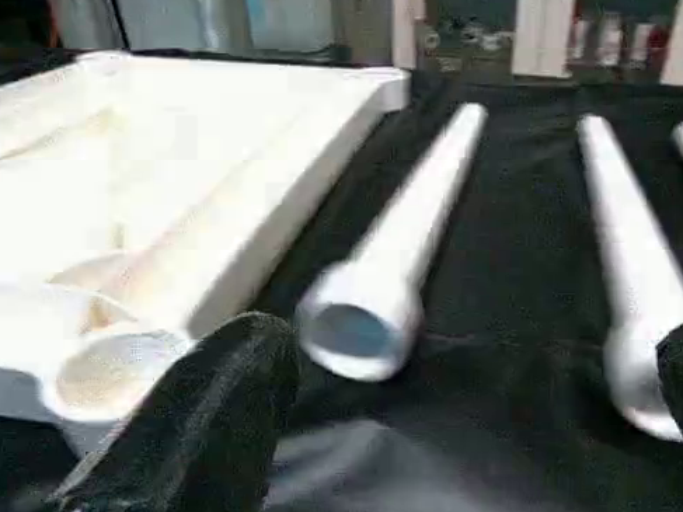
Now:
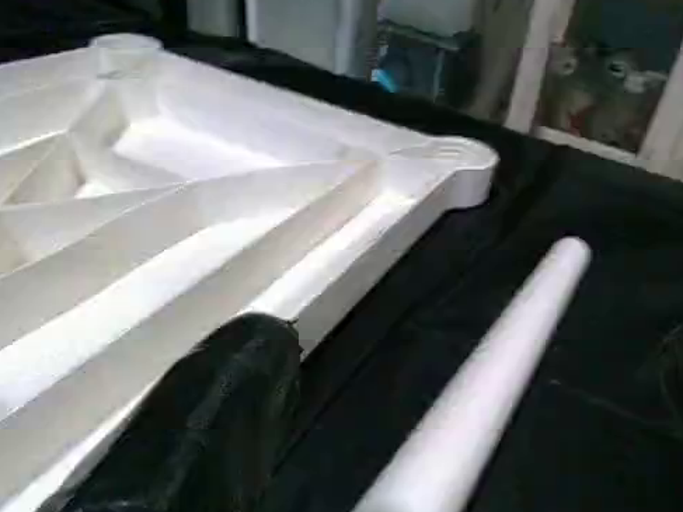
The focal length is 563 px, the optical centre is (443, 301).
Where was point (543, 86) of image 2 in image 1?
[416, 60]
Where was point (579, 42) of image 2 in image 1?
[436, 20]
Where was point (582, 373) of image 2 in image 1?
[500, 162]
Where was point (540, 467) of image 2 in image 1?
[489, 195]
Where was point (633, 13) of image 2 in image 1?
out of view
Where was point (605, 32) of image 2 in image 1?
[454, 7]
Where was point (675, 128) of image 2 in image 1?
[531, 72]
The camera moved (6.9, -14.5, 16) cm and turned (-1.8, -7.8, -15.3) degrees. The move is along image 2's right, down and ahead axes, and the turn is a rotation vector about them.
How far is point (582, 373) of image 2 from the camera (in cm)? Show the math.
In image 1: (500, 162)
Lens distortion: small
Without the rotation = (500, 162) rotated by (1.8, 7.8, 15.3) degrees = (618, 170)
Parallax in y = 170 − 373 = -203 px
Pixels from centre = 170 − 301 = -131 px
Depth = (focal length × move down − pixels from centre × move ahead) / parallax = (563 × (-14.5) − (-131) × 16) / (-203) = (-8163.5 − (-2096)) / (-203) = -6067.5 / (-203) = 29.9 cm
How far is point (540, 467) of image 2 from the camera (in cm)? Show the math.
In image 1: (489, 195)
Lens distortion: small
Without the rotation = (489, 195) rotated by (1.8, 7.8, 15.3) degrees = (597, 201)
Parallax in y = 201 − 467 = -266 px
Pixels from centre = 201 − 301 = -100 px
Depth = (focal length × move down − pixels from centre × move ahead) / parallax = (563 × (-14.5) − (-100) × 16) / (-266) = (-8163.5 − (-1600)) / (-266) = -6563.5 / (-266) = 24.7 cm
